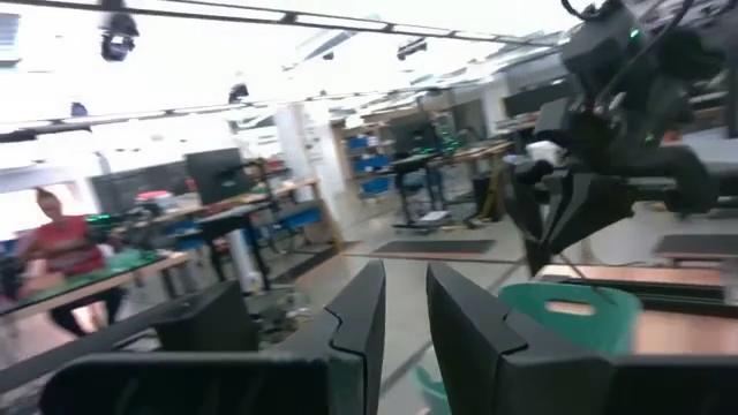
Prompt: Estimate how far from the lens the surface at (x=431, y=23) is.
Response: 460.0cm

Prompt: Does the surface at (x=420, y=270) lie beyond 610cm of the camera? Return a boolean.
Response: False

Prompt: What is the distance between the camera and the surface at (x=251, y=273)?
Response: 373.5cm

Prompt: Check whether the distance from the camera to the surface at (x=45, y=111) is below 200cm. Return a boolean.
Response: False

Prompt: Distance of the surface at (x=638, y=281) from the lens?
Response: 69.1cm

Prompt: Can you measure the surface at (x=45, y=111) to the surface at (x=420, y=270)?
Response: 415.6cm

